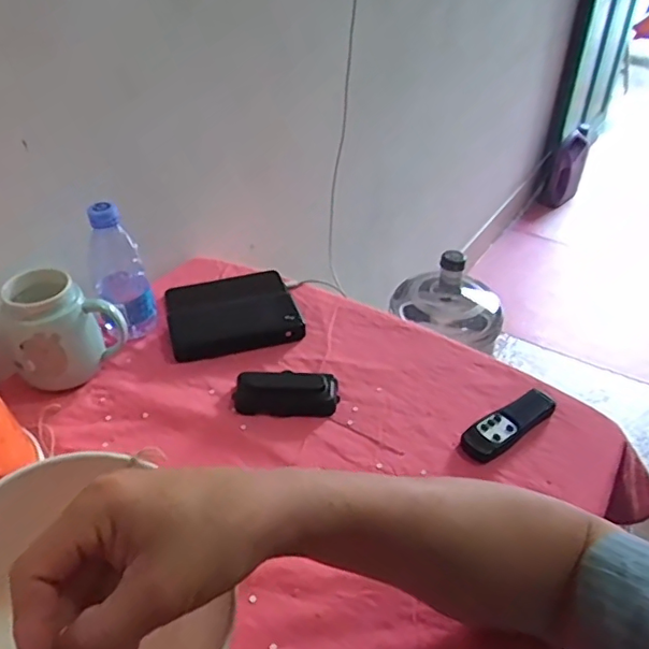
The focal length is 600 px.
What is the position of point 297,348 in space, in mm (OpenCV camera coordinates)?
(-32, 28, 711)

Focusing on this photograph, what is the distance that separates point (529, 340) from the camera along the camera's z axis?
1973 mm

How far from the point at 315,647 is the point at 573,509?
21.5cm

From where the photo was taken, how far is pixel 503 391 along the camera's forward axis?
2.169 feet

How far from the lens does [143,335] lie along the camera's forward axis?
730 millimetres

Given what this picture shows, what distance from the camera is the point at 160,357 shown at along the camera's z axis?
27.27 inches

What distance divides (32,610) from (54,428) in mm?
360

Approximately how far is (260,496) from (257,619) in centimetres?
20.5

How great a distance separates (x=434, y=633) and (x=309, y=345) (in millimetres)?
348

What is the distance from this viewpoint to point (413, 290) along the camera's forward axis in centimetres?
150.1

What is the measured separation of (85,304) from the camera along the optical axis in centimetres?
63.1

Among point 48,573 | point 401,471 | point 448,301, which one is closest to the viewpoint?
point 48,573

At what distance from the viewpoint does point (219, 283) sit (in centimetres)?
80.2

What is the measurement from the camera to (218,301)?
2.528ft

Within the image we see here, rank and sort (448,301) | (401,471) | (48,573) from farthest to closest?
(448,301) > (401,471) > (48,573)

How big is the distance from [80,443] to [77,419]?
3.0 cm

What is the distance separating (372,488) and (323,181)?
740 mm

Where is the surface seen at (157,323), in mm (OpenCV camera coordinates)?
(-206, -1, 746)

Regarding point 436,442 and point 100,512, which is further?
point 436,442

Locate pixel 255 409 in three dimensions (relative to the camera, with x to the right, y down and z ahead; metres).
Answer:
(-0.072, 0.089, 0.630)

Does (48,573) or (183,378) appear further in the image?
(183,378)

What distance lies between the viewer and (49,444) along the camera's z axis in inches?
23.28
